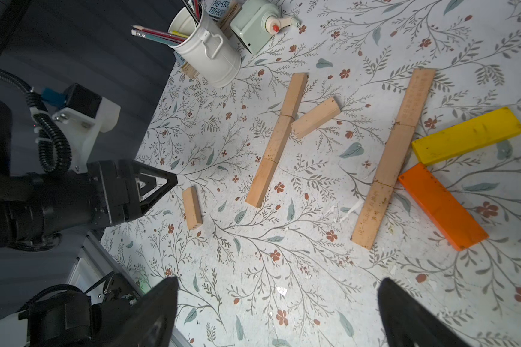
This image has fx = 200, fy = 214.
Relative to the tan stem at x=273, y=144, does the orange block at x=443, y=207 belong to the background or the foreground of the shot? the foreground
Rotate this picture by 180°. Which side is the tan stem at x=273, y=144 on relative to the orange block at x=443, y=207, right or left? right
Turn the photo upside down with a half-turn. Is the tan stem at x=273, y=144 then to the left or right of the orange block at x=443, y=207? right
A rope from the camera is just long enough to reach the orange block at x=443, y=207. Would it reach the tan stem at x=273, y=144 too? no
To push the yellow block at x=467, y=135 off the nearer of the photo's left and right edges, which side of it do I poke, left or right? left
